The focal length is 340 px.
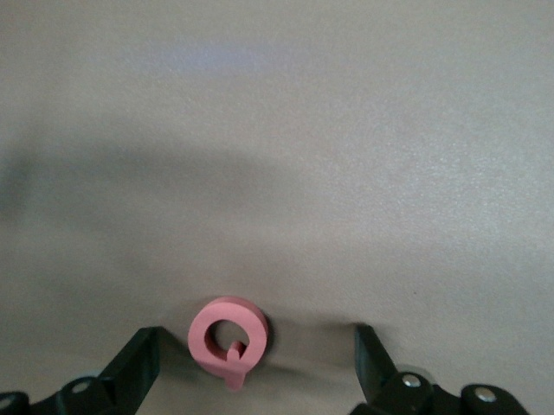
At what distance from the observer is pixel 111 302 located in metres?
0.148

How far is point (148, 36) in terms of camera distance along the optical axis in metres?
0.137

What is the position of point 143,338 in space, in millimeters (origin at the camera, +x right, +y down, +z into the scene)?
(-56, 53, 136)

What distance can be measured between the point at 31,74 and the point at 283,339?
156 millimetres

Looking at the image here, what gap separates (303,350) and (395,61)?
128 millimetres

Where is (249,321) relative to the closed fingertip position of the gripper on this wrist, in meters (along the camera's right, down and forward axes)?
(-0.001, -0.013, -0.026)

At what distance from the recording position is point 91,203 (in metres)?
0.144

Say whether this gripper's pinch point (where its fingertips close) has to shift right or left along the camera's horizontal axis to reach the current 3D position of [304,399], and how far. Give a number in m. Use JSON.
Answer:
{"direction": "right", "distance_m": 0.022}

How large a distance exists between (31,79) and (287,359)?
16.3 cm

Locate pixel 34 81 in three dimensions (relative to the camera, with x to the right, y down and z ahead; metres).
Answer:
(-0.103, -0.054, 0.140)

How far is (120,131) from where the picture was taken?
14.1 cm

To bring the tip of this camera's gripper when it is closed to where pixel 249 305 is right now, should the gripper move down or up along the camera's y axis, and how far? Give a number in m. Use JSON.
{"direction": "up", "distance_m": 0.019}

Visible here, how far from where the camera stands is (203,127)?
0.140 metres

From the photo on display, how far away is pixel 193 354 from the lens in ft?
0.457

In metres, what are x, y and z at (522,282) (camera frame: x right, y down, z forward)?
(0.105, 0.032, 0.142)

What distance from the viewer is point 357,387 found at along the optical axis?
14.8 cm

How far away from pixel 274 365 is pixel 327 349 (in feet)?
0.080

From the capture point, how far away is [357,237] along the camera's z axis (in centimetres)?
14.2

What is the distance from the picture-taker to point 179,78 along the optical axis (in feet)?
0.453

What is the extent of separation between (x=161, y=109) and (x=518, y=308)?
174mm

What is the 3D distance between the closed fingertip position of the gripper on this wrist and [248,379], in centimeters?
2.2

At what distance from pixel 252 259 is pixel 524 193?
118 millimetres
